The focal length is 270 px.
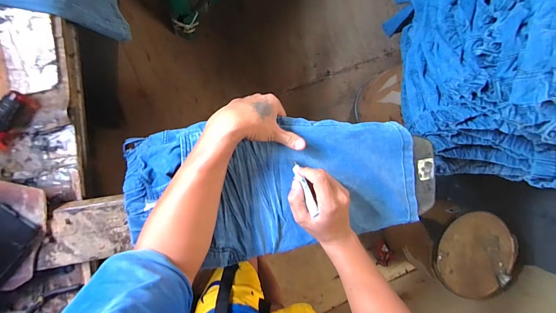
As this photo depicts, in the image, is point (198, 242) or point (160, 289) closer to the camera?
point (160, 289)

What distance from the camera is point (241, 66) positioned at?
4.263ft

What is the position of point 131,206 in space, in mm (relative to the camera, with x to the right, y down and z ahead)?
(-234, 80, 434)

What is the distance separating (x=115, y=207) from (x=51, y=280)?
0.562ft

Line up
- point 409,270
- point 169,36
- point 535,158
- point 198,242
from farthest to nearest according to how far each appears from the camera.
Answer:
point 409,270 > point 169,36 > point 535,158 > point 198,242

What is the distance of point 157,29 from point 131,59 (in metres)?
0.183

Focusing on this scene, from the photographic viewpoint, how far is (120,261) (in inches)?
13.72

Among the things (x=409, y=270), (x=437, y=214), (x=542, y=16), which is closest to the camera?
(x=542, y=16)

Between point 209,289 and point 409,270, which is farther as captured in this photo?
point 409,270

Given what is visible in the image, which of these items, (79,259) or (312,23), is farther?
(312,23)

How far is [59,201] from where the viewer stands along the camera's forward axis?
1.490 ft

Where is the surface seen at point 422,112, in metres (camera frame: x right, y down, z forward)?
(0.387, -0.119, 0.725)

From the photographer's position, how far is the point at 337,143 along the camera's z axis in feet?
1.536

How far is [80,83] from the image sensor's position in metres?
0.523

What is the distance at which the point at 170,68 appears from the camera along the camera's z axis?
4.217 ft

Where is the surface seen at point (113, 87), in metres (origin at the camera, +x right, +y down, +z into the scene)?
(-0.759, -0.320, 1.249)

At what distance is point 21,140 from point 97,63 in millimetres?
914

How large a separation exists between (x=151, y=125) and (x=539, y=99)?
1.365 meters

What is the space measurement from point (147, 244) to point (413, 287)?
1.446 metres

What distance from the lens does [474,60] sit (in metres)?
0.595

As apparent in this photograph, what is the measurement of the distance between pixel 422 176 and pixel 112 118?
1.304m

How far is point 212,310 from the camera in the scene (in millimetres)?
620

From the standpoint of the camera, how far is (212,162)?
1.228 feet
